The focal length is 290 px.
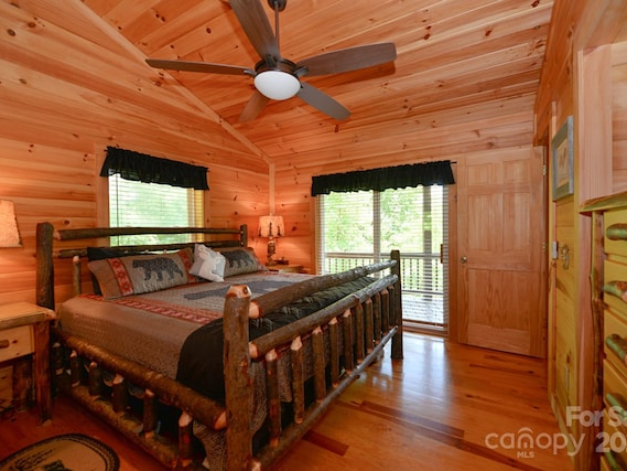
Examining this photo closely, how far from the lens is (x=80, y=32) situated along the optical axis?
2.58 metres

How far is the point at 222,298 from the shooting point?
2.12 meters

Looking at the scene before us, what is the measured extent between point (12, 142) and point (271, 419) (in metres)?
2.72

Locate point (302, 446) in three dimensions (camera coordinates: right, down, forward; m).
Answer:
(-0.06, 1.23, 1.72)

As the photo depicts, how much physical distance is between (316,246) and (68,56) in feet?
10.4

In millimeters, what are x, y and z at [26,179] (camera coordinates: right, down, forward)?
(-2181, -430, 2364)

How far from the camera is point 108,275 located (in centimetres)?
228

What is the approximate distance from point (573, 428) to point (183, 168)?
149 inches

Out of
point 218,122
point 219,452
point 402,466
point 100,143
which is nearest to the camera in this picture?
point 219,452

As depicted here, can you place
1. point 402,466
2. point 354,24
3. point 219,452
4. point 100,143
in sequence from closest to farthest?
point 219,452 → point 402,466 → point 354,24 → point 100,143

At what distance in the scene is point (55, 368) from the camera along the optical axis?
2187 mm

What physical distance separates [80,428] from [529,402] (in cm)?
304

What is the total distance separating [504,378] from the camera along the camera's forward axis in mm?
2377

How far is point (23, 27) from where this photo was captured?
2297 mm

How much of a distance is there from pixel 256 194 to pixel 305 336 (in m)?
3.14

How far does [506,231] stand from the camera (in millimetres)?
2922

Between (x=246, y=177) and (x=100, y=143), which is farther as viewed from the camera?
(x=246, y=177)

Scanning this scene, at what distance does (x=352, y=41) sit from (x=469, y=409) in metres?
2.91

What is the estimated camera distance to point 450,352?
2.92 metres

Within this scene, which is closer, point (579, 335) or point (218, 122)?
point (579, 335)

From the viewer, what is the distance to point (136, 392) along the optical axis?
1668mm

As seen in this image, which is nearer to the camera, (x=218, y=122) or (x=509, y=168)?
(x=509, y=168)

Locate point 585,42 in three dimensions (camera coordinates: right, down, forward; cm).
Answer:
(123, -87, 127)
